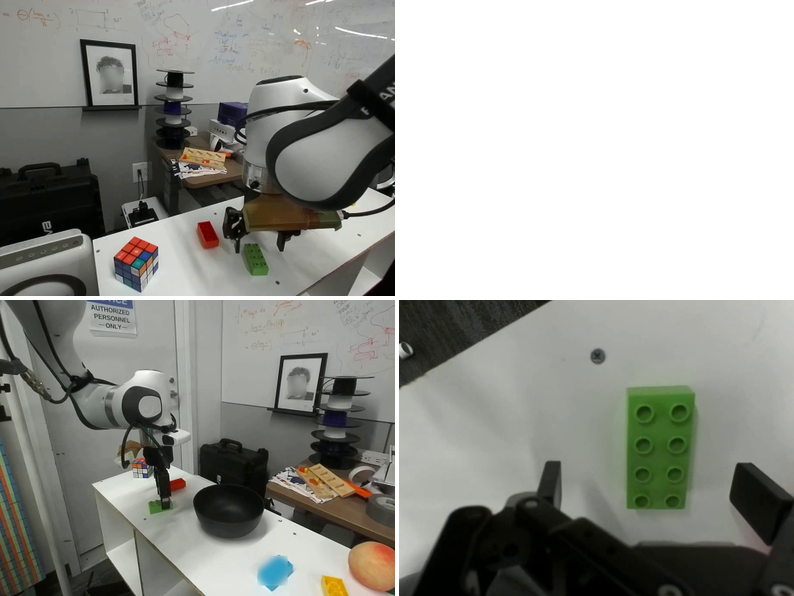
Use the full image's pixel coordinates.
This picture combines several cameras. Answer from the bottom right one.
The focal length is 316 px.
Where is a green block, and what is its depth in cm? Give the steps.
Position in the image: (660, 450)
Opposite edges: (626, 447), (693, 448)
Size in pixels = sqrt((693 - 626)^2 + (448 - 447)^2) = 67 px
Real size ≈ 3.4 cm
Depth = focal length * real size / size in pixels = 316 * 3.4 / 67 = 16.0 cm
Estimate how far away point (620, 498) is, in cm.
19.4
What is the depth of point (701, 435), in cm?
17.5
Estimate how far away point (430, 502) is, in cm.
20.9
